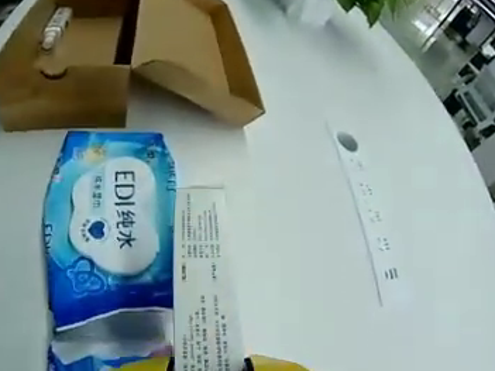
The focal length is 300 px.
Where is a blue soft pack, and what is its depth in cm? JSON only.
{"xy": [105, 240], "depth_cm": 22.6}
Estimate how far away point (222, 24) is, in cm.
41.5
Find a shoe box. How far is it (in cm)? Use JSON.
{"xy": [119, 50], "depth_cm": 37.5}
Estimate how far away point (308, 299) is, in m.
0.293
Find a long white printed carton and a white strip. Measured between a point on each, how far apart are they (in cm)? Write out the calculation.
Long white printed carton: pixel (208, 296), depth ~ 12.3 cm
White strip: pixel (368, 219), depth ~ 36.1 cm
Difference in the image plane ~ 21.7 cm
Depth difference = 36.1 - 12.3 = 23.8 cm
Distance = sqrt(difference in the image plane**2 + depth difference**2) = sqrt(21.7**2 + 23.8**2) = 32.2 cm
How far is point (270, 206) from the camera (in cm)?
32.6
